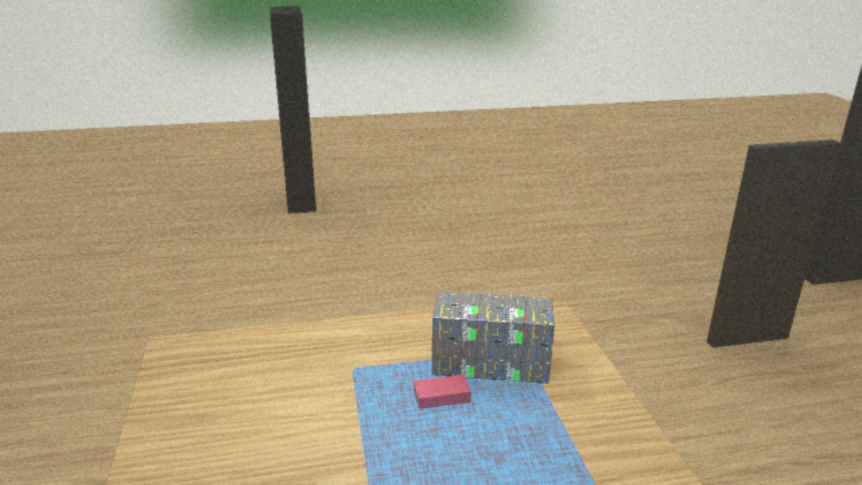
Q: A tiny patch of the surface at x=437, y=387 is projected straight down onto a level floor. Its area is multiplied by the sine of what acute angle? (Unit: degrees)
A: Approximately 90°.
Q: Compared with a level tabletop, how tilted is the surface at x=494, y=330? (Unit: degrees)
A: Approximately 90°.
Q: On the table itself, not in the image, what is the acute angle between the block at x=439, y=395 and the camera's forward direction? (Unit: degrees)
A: Approximately 78°.
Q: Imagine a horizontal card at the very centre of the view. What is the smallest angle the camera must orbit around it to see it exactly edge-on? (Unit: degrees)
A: Approximately 26°.
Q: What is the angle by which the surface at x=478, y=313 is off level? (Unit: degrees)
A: Approximately 1°.
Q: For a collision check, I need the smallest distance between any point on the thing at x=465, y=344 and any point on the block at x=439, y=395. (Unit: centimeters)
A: Approximately 1.8 cm.
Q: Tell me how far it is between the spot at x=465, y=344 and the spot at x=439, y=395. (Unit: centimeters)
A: Approximately 8.6 cm.
